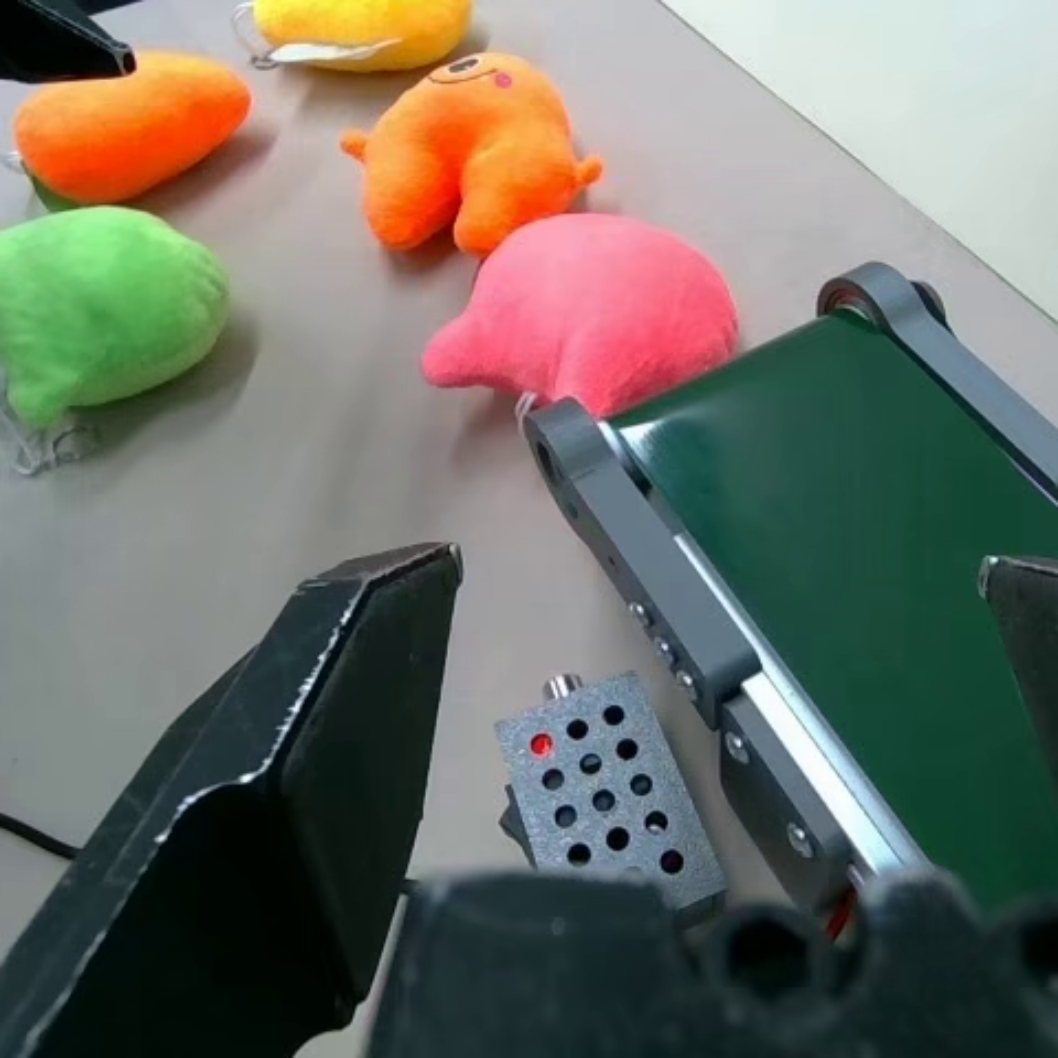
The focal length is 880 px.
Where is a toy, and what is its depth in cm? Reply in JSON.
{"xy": [128, 124], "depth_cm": 36.6}
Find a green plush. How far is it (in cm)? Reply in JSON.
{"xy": [89, 298], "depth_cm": 28.8}
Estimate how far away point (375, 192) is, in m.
0.348
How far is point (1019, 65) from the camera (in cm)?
42.7
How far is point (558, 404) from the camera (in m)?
0.228
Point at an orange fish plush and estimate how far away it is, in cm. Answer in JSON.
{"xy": [472, 155], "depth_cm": 34.6}
